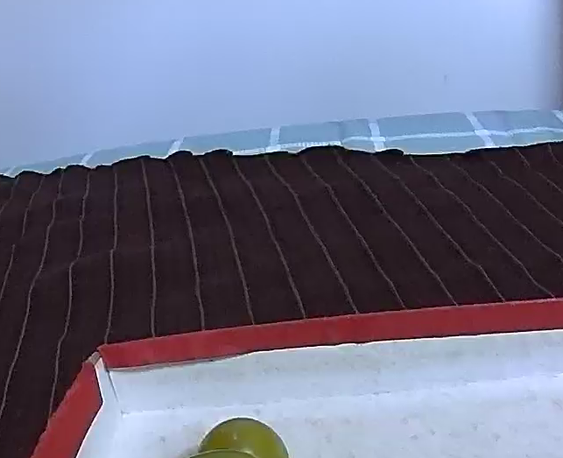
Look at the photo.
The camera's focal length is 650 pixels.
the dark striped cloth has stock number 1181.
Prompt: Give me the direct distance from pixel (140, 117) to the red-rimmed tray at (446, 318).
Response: 717 millimetres

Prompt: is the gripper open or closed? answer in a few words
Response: can't tell, no gripper in view

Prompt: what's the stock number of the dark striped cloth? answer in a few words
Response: stock number 1181

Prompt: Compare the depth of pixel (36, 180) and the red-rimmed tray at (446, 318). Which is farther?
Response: pixel (36, 180)

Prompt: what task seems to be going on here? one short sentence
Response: maybe picking up or placing the round green things in the tray, but it's not clear.

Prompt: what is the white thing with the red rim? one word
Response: tray

